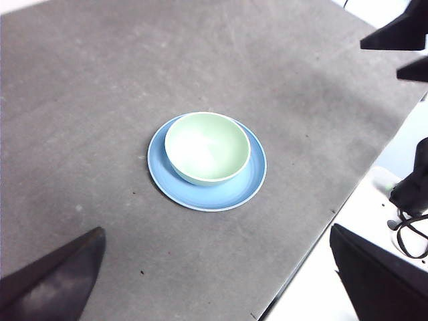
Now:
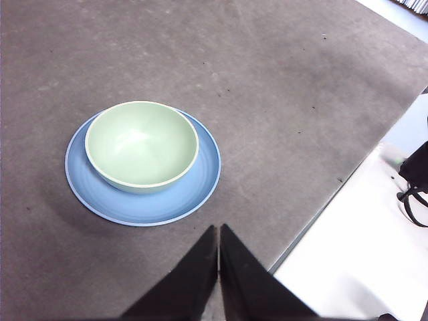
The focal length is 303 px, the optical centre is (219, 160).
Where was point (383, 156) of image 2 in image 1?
[374, 182]
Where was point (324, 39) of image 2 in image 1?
[317, 59]
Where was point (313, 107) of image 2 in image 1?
[306, 135]
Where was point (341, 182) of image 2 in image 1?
[334, 213]
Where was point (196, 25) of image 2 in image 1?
[191, 57]
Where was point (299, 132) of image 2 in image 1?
[293, 164]
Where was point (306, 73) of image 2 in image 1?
[299, 99]
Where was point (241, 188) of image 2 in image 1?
[239, 227]
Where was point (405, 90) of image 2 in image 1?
[397, 108]
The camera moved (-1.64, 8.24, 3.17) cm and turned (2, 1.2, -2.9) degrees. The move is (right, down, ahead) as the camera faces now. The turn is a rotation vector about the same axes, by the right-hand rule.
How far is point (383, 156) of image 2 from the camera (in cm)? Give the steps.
Match in image 1: (374, 182)
Lens distortion: small
With the camera's turn undone = (374, 182) rotated by (-2, -1.2, 2.9) degrees = (365, 200)
Disparity in y = 200 - 156 = 44 px
Pixels from centre = 200 - 160 = 40 px
Depth = (focal length * move down - pixels from centre * move ahead) / disparity = (303 * 8.24 - 40 * 3.17) / 44 = (2496.72 - 126.8) / 44 = 2369.92 / 44 = 53.9 cm
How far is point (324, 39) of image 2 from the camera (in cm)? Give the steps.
Match in image 1: (317, 59)
Lens distortion: small
With the camera's turn undone = (317, 59) rotated by (-2, -1.2, 2.9) degrees = (314, 76)
Disparity in y = 76 - 39 = 37 px
Pixels from centre = 76 - 160 = -84 px
Depth = (focal length * move down - pixels from centre * move ahead) / disparity = (303 * 8.24 - (-84) * 3.17) / 37 = (2496.72 - (-266.28)) / 37 = 2763 / 37 = 74.7 cm
